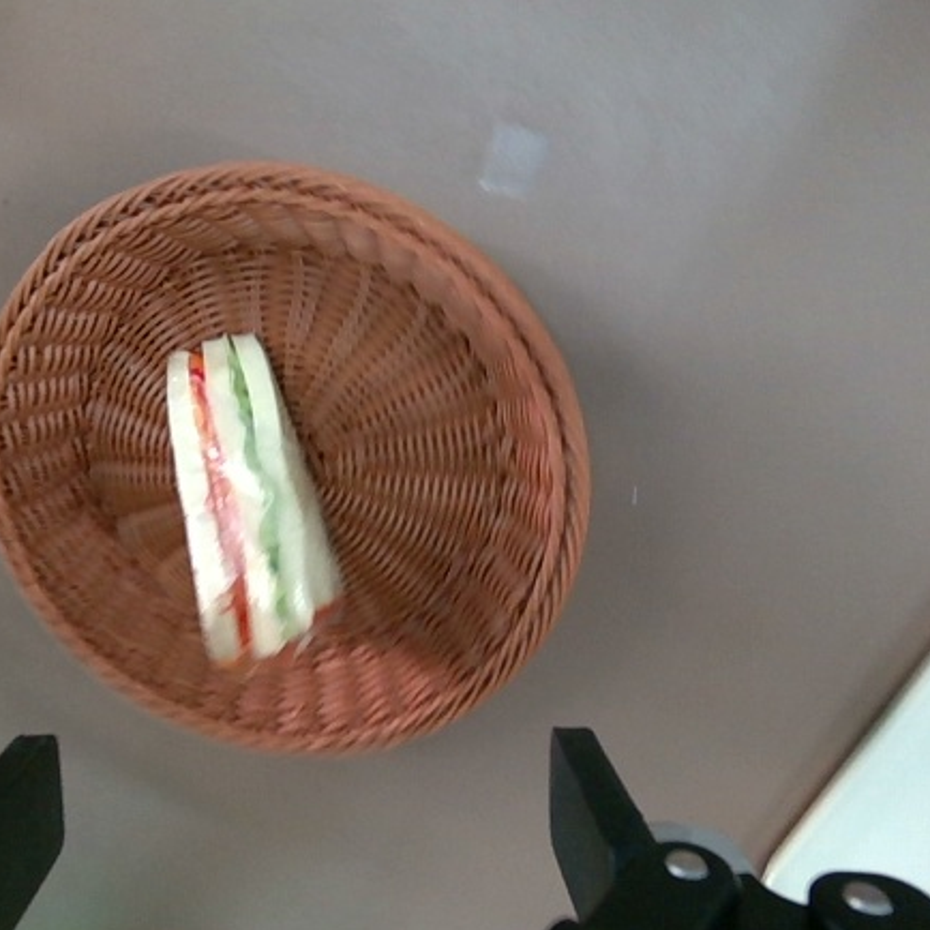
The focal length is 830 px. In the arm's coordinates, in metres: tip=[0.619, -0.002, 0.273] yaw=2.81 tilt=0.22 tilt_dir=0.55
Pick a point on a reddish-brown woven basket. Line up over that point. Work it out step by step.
Reddish-brown woven basket: at (485, 406)
Where the gripper would land: (406, 373)
Offset right in the image: about 0.038 m
Offset up in the image: about -0.016 m
Image right, in the arm's axes = (cos(yaw), sin(yaw)) = (cos(2.81), sin(2.81)) = (-0.946, 0.326)
Image up, in the arm's axes = (-sin(yaw), cos(yaw)) = (-0.326, -0.946)
Move = offset right * image right + offset up * image up = 0.038 * (-0.946, 0.326) + (-0.016) * (-0.326, -0.946) = (-0.031, 0.028) m
New position = tip + move = (0.619, -0.002) + (-0.031, 0.028) = (0.588, 0.026) m
Length of the move = sqrt((-0.031)^2 + 0.028^2) = 0.042 m
Lined up before the move (within 0.02 m)? 0.042 >= 0.02, so no
